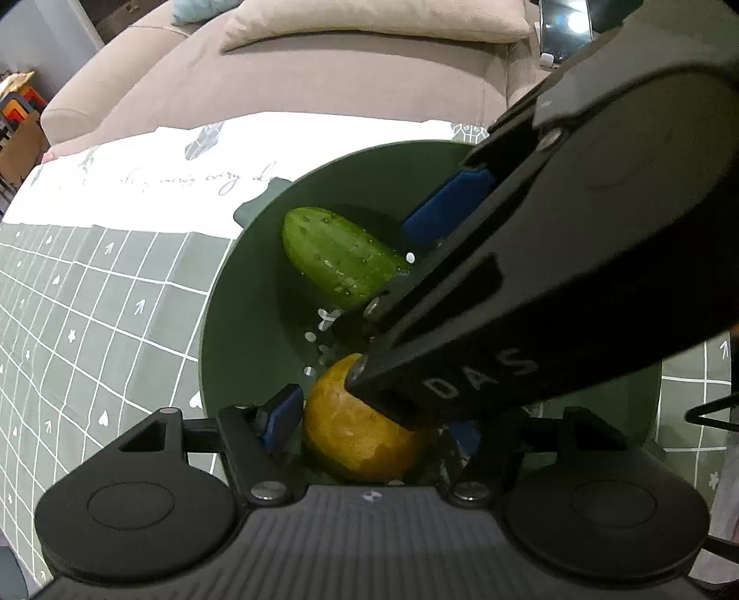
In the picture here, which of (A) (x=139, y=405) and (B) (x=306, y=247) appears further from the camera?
(A) (x=139, y=405)

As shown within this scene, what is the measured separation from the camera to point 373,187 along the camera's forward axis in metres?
0.175

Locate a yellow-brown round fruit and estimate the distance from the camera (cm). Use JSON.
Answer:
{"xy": [360, 434], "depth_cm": 12.9}

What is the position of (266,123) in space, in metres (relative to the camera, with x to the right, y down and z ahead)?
(-0.106, -0.187, 0.302)

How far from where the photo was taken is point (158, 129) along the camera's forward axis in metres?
0.344

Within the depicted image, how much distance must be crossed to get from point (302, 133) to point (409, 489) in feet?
1.018

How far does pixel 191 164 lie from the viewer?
299 millimetres

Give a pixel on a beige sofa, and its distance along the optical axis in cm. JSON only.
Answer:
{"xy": [323, 78], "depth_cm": 32.7}

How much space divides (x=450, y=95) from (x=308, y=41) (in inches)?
8.98

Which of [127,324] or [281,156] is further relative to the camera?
[281,156]

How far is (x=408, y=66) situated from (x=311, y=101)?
12.0 cm

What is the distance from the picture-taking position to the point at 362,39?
347 millimetres

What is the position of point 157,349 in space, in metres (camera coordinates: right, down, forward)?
(-0.160, 0.031, 0.222)

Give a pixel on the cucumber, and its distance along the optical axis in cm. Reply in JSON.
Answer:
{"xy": [337, 258], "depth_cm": 14.9}

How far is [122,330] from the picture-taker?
23.4cm

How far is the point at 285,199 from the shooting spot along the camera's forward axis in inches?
6.17

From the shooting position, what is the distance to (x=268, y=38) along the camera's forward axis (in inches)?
15.14

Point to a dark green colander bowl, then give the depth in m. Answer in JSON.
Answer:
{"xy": [240, 323], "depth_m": 0.153}

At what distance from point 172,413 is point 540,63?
46.8cm

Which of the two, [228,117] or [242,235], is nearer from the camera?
[242,235]

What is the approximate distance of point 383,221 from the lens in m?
0.195
